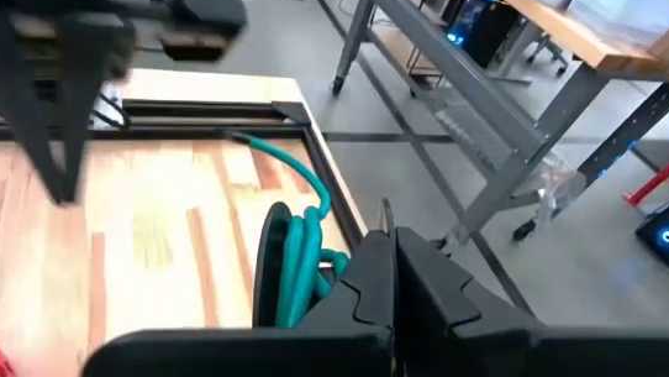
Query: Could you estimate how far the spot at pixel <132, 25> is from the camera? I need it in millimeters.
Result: 181 mm.
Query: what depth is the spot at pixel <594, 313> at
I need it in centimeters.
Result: 173.3 cm.
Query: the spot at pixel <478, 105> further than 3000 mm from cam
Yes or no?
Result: No.
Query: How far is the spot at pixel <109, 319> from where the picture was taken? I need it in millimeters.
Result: 425 mm.
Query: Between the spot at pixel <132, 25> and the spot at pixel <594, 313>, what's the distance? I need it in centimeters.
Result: 208.7 cm.
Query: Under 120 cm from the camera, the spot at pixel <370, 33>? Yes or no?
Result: No.
